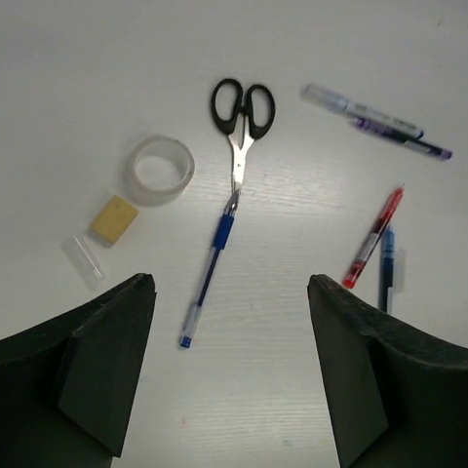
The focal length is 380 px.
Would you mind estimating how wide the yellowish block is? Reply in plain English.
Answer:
2.2 cm, roughly.
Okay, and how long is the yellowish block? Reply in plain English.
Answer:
Roughly 3.2 cm at its longest.
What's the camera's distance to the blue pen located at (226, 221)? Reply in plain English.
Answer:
Its depth is about 31.9 cm.
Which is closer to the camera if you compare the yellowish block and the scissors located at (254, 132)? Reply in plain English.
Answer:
Pretty sure it's the yellowish block.
